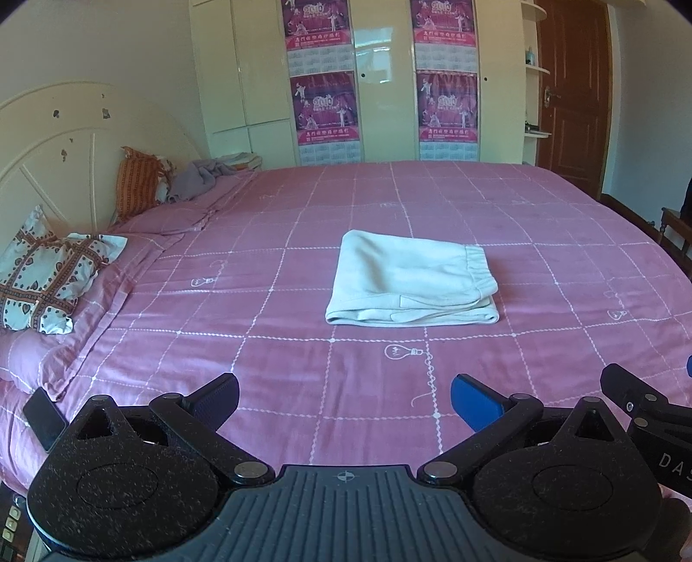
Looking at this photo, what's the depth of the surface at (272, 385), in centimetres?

44.1 centimetres

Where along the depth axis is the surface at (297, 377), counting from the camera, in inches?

17.8 inches

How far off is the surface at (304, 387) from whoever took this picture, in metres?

0.434 metres

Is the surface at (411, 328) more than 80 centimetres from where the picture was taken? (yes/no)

no

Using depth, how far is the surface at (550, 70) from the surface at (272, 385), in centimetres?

285.4 centimetres

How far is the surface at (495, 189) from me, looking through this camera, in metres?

1.016 metres

